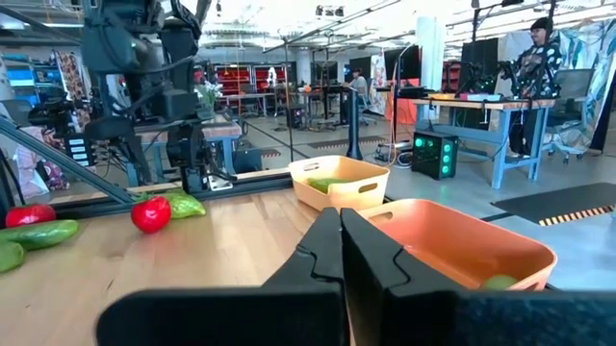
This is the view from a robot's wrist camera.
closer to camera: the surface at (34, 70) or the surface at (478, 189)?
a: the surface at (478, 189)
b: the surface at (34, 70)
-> a
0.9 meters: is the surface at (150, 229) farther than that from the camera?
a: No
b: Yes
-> a
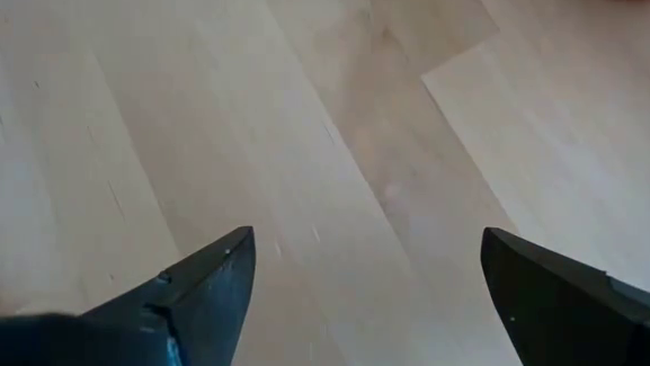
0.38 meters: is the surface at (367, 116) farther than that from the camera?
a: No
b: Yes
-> a
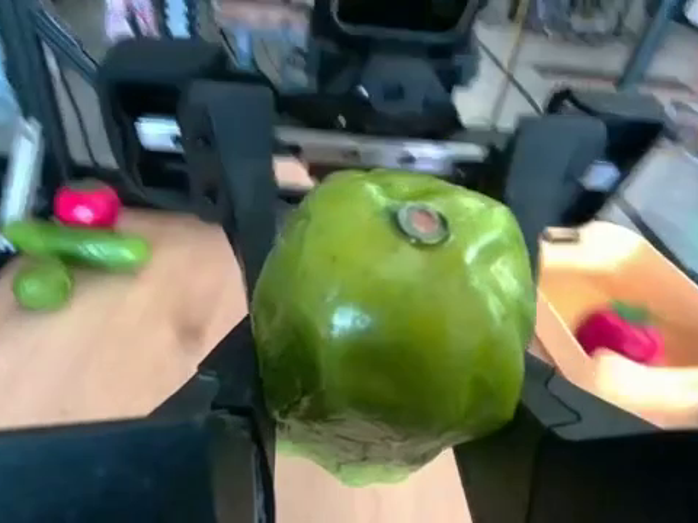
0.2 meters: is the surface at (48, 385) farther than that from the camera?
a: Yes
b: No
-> a
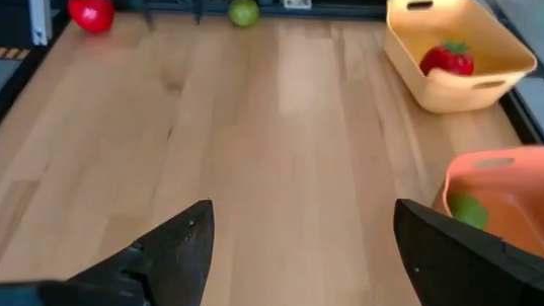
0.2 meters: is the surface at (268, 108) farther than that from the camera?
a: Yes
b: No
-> a
